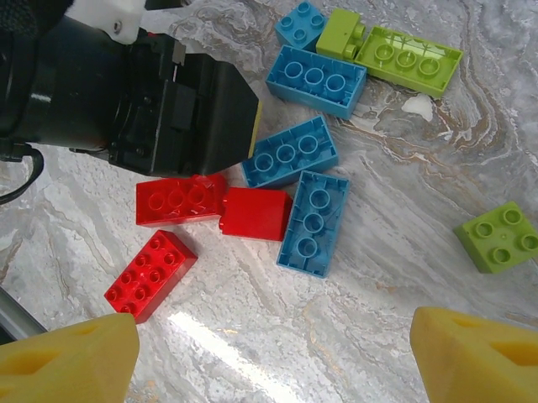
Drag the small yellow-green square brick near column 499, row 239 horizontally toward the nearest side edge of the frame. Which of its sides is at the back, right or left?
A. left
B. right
A
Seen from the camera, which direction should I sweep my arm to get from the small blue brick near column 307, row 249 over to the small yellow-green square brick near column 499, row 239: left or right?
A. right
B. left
A
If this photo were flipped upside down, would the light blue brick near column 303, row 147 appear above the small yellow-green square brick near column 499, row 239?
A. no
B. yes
A
